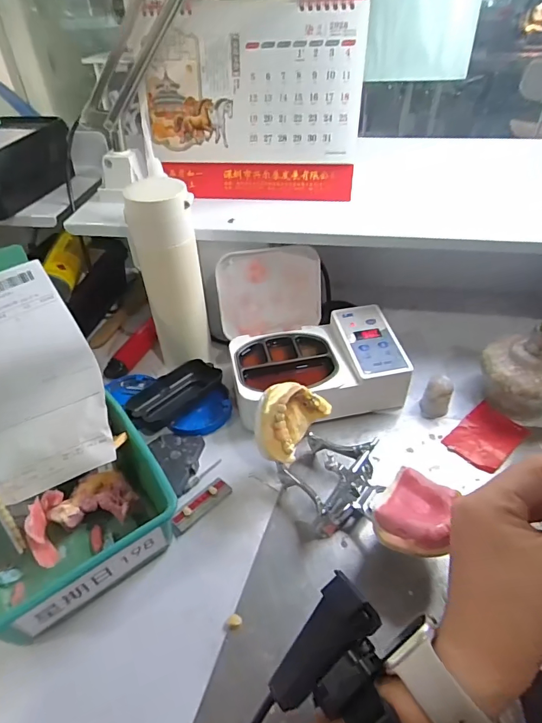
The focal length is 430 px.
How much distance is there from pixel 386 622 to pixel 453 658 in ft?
0.379

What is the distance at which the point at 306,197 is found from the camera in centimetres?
52.6

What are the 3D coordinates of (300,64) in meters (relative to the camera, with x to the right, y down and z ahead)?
(0.031, -0.318, 0.457)

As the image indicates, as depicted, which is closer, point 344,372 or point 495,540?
point 495,540

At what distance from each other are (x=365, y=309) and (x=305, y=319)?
7.4 cm

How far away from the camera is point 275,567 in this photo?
370mm

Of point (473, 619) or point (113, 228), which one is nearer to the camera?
point (473, 619)

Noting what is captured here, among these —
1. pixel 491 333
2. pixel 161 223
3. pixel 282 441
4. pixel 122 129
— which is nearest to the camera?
pixel 282 441

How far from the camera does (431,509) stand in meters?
0.346

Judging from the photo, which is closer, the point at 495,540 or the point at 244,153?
the point at 495,540

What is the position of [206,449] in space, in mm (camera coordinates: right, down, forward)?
(-70, 94, 462)

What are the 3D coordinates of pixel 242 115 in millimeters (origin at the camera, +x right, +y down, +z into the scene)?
(-33, -282, 490)

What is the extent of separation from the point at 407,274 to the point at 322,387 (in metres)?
0.495

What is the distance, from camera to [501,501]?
0.799 ft

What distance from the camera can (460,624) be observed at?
23.3 centimetres

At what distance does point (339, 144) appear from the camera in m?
0.492

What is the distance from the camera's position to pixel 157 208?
0.403 m

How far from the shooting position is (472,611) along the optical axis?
231 mm

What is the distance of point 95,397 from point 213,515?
156mm

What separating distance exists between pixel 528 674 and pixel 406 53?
620 millimetres

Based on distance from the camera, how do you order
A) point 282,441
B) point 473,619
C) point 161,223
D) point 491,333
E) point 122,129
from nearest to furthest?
point 473,619, point 282,441, point 161,223, point 122,129, point 491,333

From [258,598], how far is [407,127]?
569 millimetres

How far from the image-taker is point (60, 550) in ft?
1.245
